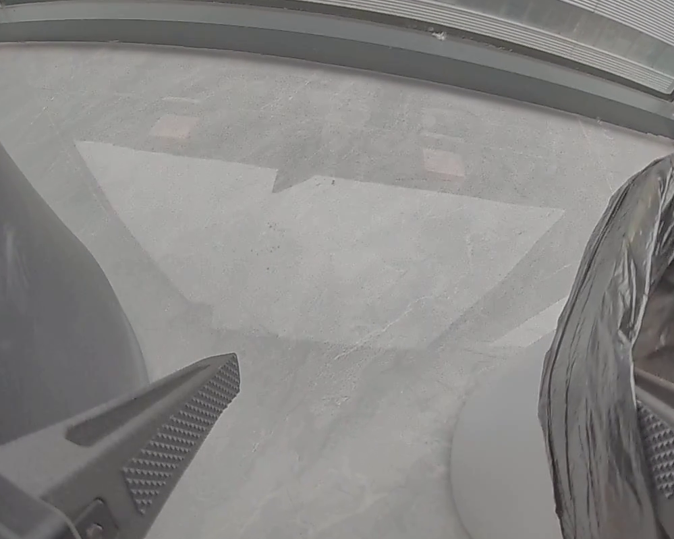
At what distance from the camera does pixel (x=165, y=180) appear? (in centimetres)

About 34.6 cm.

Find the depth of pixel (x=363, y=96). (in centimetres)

That's 42.3 cm.

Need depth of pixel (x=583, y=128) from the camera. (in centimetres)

It's about 43.6 cm away.

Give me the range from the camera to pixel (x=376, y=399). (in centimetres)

Its depth is about 27.1 cm.

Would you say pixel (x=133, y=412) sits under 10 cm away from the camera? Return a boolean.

true

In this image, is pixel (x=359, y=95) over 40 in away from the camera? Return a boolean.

false

